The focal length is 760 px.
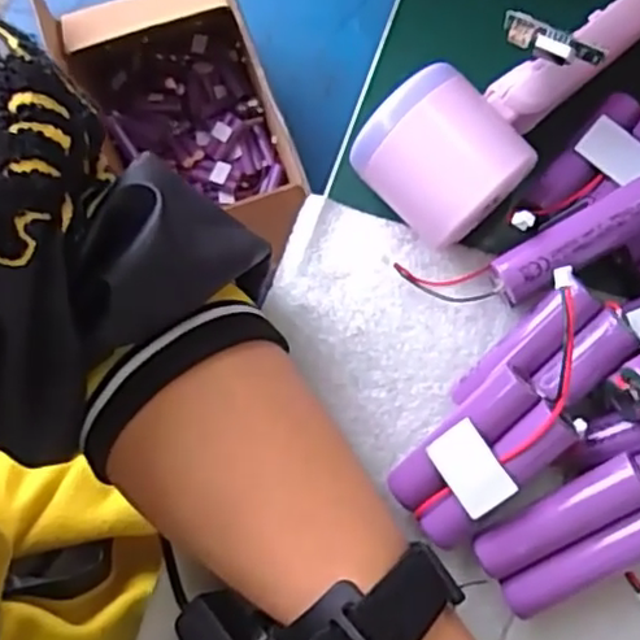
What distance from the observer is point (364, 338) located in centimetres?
31.2

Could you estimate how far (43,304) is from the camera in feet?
0.724

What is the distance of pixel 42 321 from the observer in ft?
0.729

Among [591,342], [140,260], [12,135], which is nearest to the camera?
[12,135]

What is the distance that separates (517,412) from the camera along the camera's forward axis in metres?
0.270

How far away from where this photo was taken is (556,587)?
27.3 centimetres

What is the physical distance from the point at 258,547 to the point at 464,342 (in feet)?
0.384

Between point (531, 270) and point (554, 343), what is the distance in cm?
2.9

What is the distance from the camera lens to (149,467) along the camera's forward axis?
257 mm

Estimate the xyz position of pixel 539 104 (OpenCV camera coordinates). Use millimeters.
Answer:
(87, -86, 294)

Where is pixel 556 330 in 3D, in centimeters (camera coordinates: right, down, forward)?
(8.7, 0.4, 27.6)

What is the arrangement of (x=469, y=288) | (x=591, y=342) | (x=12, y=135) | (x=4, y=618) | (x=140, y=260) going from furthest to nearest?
(x=4, y=618) > (x=469, y=288) > (x=591, y=342) > (x=140, y=260) > (x=12, y=135)

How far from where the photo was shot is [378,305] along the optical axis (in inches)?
12.37

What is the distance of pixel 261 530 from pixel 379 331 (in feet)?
0.326

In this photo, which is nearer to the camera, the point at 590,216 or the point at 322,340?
the point at 590,216

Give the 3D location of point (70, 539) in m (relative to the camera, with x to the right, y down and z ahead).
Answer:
(-0.137, 0.121, 0.433)

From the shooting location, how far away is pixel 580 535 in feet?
0.883

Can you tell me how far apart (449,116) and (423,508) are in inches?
5.76

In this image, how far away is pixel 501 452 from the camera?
26.9cm

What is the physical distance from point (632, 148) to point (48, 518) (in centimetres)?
35.6

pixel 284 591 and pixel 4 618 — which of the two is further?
pixel 4 618

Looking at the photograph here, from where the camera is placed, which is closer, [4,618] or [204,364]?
[204,364]

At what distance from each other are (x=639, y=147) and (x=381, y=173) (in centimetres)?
11.7
